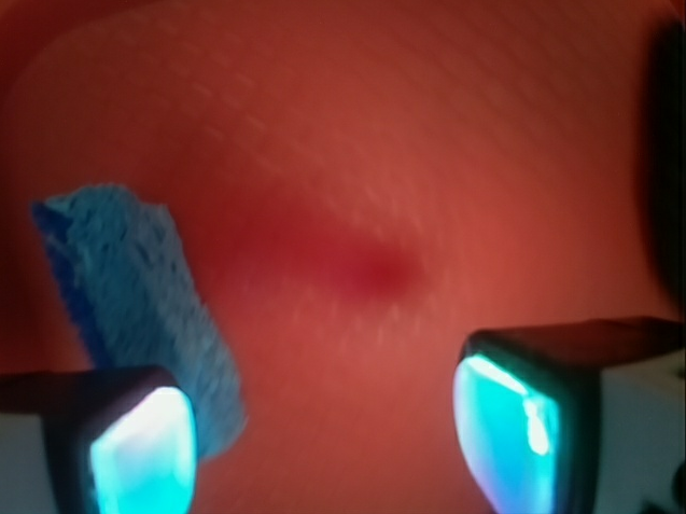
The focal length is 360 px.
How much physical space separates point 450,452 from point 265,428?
0.216ft

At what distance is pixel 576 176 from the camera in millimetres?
115

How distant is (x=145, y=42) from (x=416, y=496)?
0.558ft

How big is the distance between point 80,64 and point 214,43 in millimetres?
38

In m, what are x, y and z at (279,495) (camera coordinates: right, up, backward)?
(-0.022, -0.082, -0.117)

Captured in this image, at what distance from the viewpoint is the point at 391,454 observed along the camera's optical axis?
12.1cm

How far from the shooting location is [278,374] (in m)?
0.110

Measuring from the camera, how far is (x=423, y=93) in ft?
0.349

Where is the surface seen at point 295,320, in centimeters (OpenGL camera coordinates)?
(-1.5, -2.0, -10.9)

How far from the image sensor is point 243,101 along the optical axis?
9.9 centimetres

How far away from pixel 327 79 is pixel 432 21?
36 mm

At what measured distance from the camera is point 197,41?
0.309 ft

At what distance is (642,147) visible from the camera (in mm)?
118

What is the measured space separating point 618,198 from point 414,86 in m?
0.080

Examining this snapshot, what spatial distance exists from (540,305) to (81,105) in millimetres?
153

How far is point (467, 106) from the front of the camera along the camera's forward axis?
109mm

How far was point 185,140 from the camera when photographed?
0.097m

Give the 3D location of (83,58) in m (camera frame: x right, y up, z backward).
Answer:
(-0.072, 0.055, -0.089)
